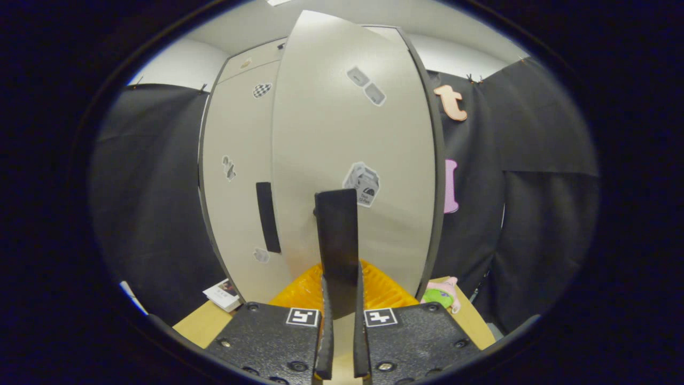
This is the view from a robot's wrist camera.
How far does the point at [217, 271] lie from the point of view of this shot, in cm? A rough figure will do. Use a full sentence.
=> The point at [217, 271] lies at roughly 83 centimetres from the camera.
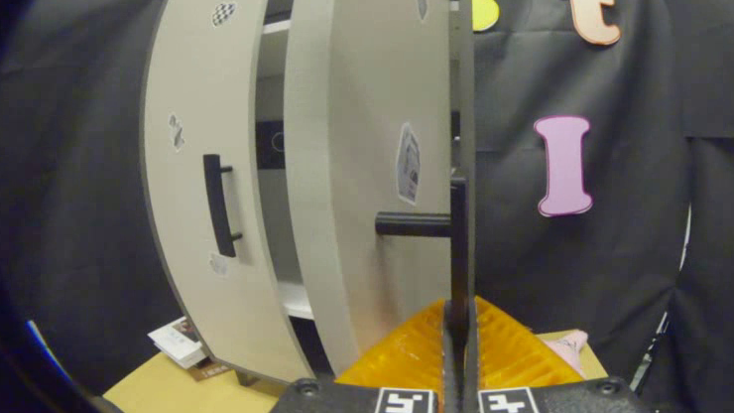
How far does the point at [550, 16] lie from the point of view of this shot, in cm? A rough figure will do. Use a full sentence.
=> The point at [550, 16] lies at roughly 67 centimetres from the camera.
